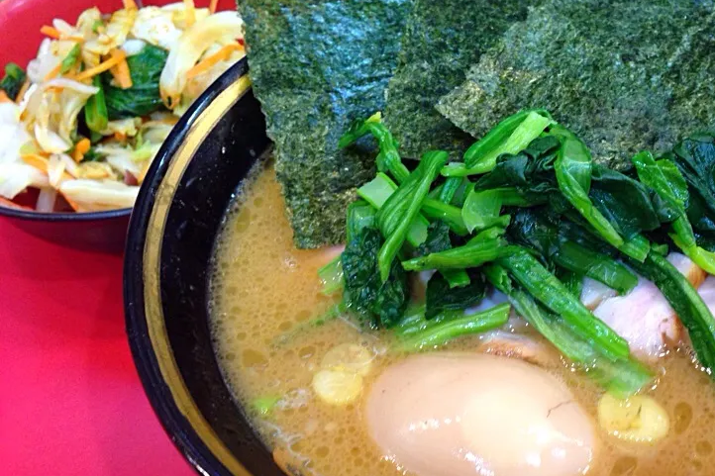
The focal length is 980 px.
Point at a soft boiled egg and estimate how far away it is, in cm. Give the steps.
Pixel: (481, 426)
Edges: (368, 398), (592, 451)
Size in pixels = sqrt((592 - 368)**2 + (451 - 398)**2) = 230 px
Real size ~ 5.2 cm
Distance = focal length * real size / size in pixels = 980 * 5.2 / 230 = 22.2 cm
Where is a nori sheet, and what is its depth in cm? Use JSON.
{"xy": [707, 72], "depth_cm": 25.4}
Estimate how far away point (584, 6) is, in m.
0.264
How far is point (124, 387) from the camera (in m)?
0.268
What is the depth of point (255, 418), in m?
0.231
